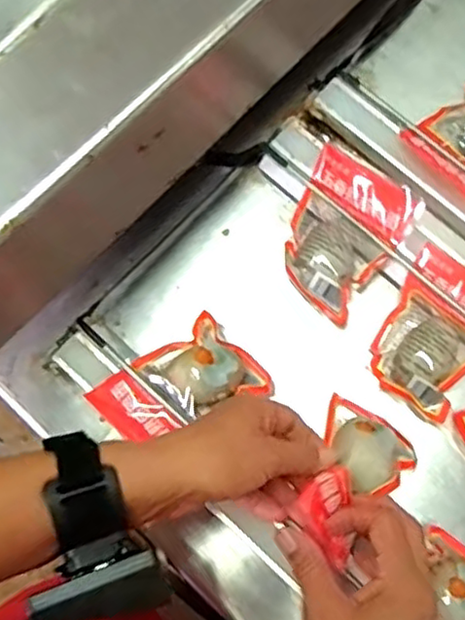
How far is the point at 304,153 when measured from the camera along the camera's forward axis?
549mm

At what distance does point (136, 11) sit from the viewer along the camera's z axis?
444 mm

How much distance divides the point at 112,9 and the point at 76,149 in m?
0.096

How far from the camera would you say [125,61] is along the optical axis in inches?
17.25

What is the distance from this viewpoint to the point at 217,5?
1.446 feet

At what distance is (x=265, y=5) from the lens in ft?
1.458

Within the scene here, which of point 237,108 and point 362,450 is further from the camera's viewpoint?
point 237,108

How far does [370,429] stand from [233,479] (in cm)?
12.6

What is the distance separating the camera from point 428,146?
526mm

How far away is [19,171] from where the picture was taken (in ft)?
1.405

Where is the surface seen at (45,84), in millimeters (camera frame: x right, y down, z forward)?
(-114, -140, 442)

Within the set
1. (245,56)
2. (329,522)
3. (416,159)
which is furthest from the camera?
(416,159)

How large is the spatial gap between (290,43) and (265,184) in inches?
4.42

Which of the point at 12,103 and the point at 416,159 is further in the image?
the point at 416,159

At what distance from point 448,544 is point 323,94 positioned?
1.201 ft

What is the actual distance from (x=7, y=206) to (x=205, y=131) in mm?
151

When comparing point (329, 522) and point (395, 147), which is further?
point (395, 147)

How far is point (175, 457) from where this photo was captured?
0.369m

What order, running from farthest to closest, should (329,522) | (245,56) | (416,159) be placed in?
1. (416,159)
2. (245,56)
3. (329,522)

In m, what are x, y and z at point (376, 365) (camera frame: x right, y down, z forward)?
(0.115, 0.044, 0.510)

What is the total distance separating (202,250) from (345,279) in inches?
4.94

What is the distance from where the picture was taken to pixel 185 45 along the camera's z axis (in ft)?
1.434

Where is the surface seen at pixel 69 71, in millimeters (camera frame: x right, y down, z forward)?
(-100, -149, 442)
